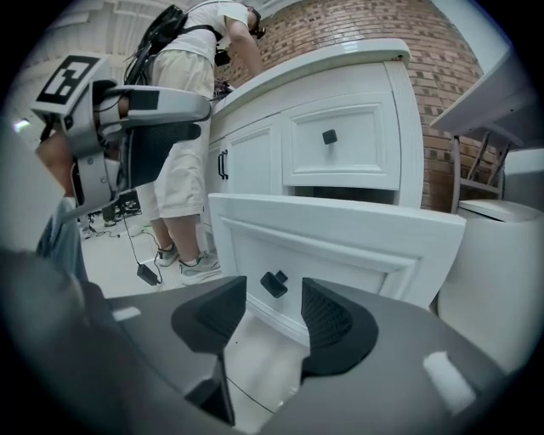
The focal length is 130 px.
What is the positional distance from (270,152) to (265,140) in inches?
1.80

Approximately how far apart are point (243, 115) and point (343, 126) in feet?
1.156

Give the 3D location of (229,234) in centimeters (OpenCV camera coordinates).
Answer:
(-6.7, 2.9, 18.7)

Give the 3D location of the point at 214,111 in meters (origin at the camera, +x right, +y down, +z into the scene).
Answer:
(-0.248, -0.442, 0.428)

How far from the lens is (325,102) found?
233 millimetres

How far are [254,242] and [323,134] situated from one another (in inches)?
10.78

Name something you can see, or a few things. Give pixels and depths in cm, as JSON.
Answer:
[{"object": "small black knob", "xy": [274, 283], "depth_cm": 14.5}]

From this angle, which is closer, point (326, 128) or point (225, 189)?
point (326, 128)

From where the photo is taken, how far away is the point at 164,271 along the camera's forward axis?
1.876ft

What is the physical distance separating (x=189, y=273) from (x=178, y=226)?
0.237m

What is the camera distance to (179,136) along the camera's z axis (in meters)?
0.144

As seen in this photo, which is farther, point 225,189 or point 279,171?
point 225,189

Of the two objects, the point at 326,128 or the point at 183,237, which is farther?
the point at 183,237

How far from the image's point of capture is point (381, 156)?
20.1 cm

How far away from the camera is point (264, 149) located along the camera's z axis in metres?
0.375

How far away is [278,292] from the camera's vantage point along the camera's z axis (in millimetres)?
144

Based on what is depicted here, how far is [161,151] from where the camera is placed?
131 millimetres

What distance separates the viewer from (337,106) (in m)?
0.221
